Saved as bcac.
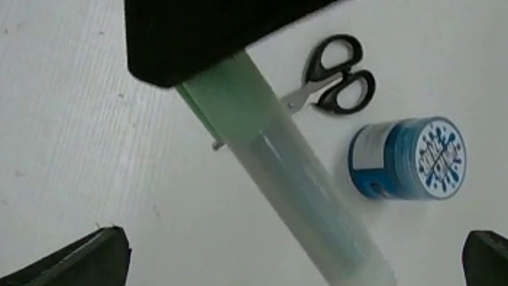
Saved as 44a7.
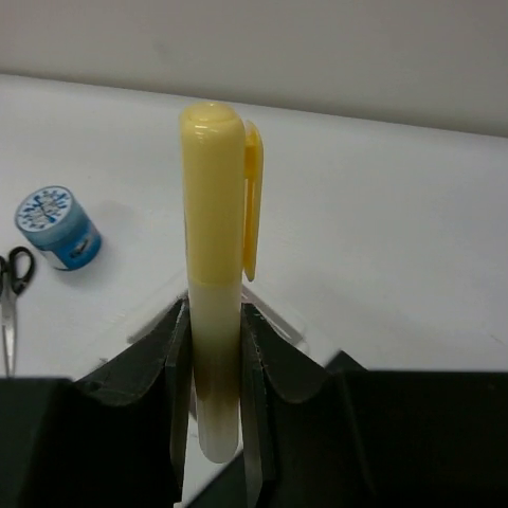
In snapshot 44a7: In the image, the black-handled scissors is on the left.
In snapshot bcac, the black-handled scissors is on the right.
